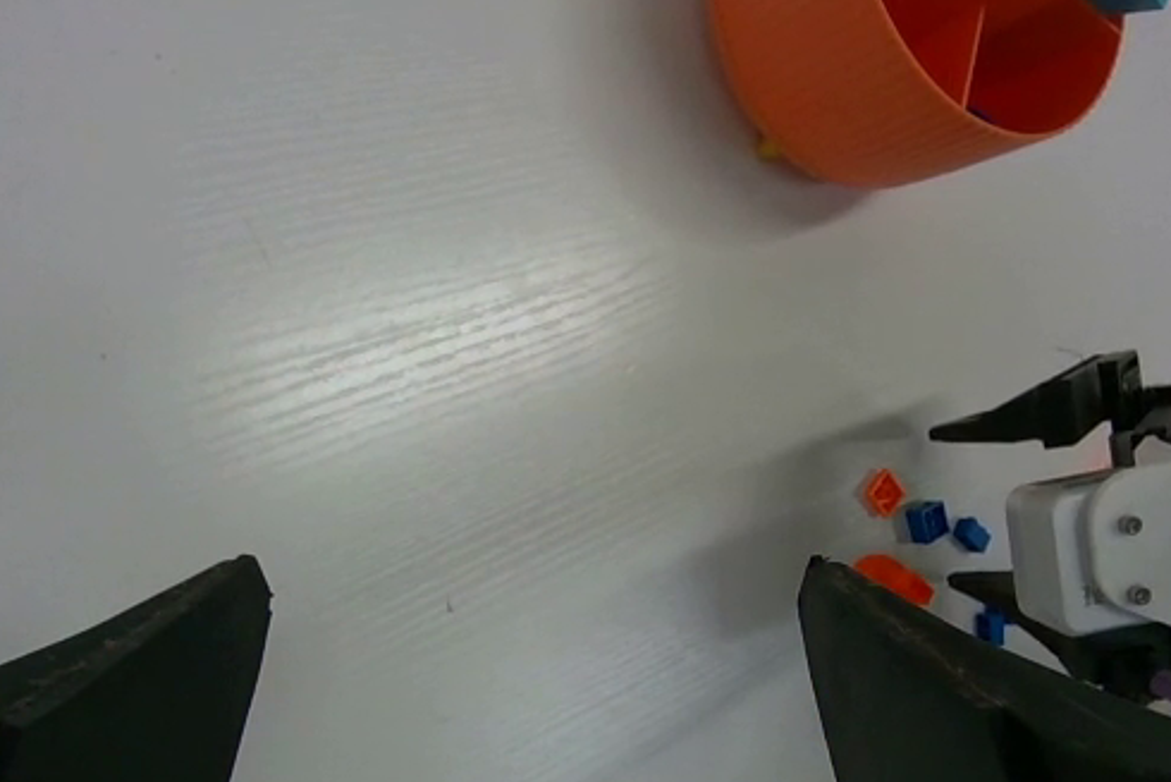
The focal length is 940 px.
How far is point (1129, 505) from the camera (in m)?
0.254
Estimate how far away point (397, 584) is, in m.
0.313
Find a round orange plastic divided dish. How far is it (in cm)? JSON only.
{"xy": [947, 1], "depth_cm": 32.3}
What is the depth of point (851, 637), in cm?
12.4
